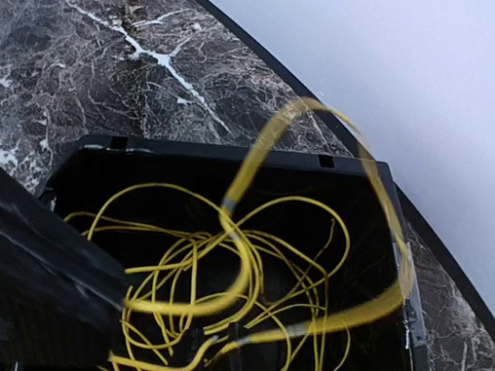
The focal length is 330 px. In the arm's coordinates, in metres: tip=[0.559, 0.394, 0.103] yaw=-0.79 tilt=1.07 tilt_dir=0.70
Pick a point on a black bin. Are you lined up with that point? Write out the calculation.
Black bin: pixel (385, 370)
Spot straight below the gripper: (194, 357)
Gap right in the image ≈ 0.072 m
Gap up in the image ≈ -0.015 m
Image right, in the arm's axes = (cos(yaw), sin(yaw)) = (cos(-0.79), sin(-0.79)) = (0.704, -0.710)
Image up, in the arm's axes = (-sin(yaw), cos(yaw)) = (0.710, 0.704)
Move = gap right × image right + gap up × image up = 0.072 × (0.704, -0.710) + (-0.015) × (0.710, 0.704) = (0.040, -0.062) m
Goal = tip + move = (0.559, 0.394) + (0.040, -0.062) = (0.599, 0.332) m
Distance to move = √(0.040² + (-0.062)²) = 0.074 m
Lined up (within 0.02 m)? 0.074 ≥ 0.02, so no
